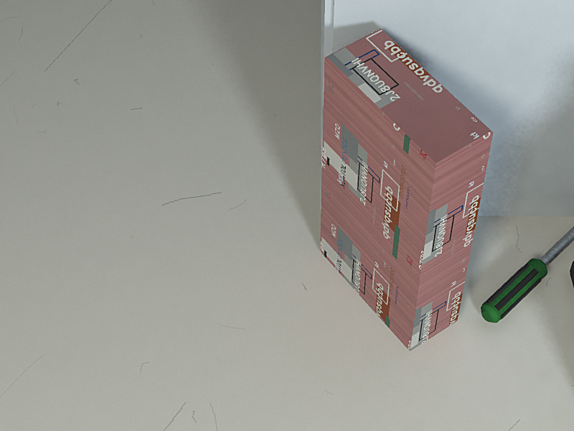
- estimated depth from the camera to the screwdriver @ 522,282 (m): 0.744
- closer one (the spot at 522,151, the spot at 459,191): spot at 459,191
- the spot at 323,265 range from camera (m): 0.771
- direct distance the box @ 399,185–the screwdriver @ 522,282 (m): 0.148
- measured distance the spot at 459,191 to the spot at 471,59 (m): 0.092
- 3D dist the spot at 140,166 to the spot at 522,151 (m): 0.253
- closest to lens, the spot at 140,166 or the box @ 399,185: box @ 399,185
